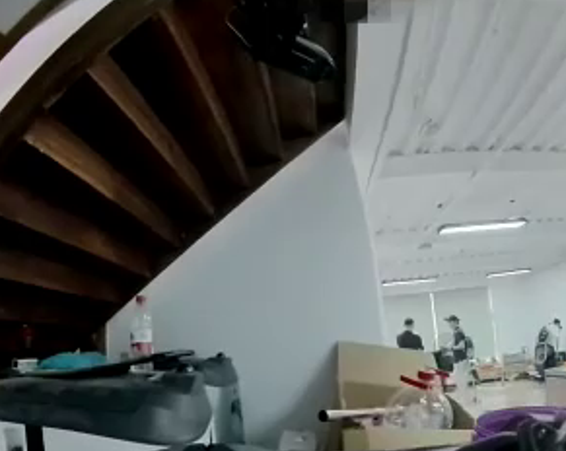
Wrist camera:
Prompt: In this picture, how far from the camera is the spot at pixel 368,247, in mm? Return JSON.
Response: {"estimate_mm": 1790}

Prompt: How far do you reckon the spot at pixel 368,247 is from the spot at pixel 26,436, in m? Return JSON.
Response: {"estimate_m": 1.785}

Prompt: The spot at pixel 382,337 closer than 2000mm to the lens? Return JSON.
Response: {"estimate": true}

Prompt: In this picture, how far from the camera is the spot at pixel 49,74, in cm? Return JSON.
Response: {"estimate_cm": 67.6}

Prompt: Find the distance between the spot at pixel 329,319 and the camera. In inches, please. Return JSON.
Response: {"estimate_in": 64.2}

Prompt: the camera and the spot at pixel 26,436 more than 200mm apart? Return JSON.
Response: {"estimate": true}

